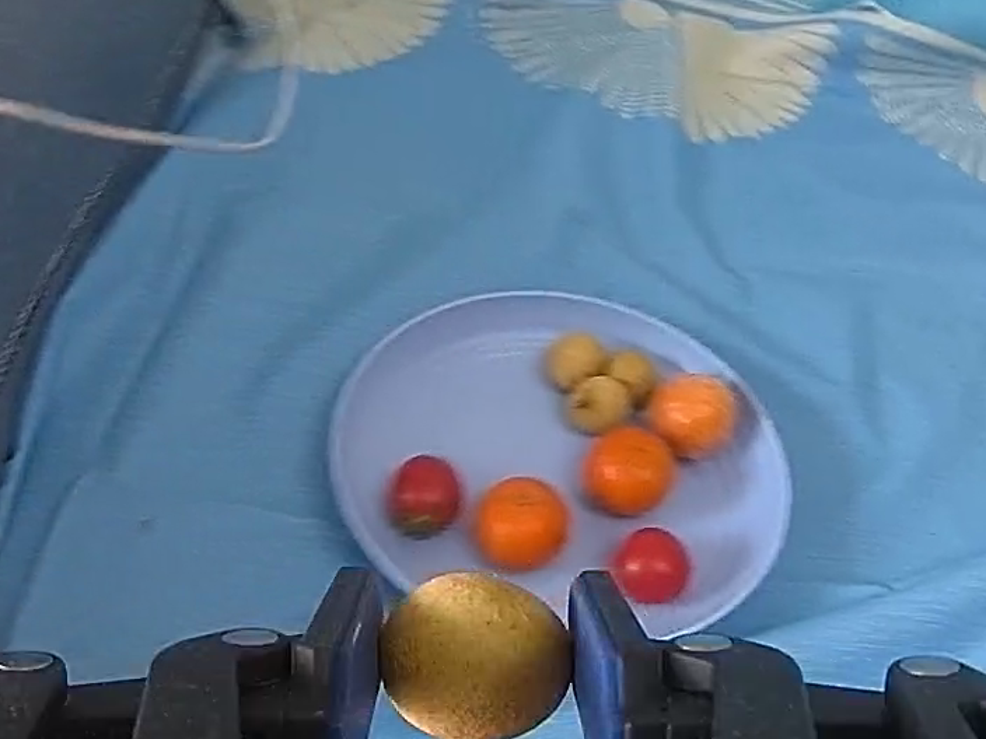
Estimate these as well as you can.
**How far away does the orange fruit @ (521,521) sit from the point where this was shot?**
39.5 centimeters

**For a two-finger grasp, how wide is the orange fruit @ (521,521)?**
3.8 centimeters

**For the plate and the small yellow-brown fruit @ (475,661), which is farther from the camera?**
The plate

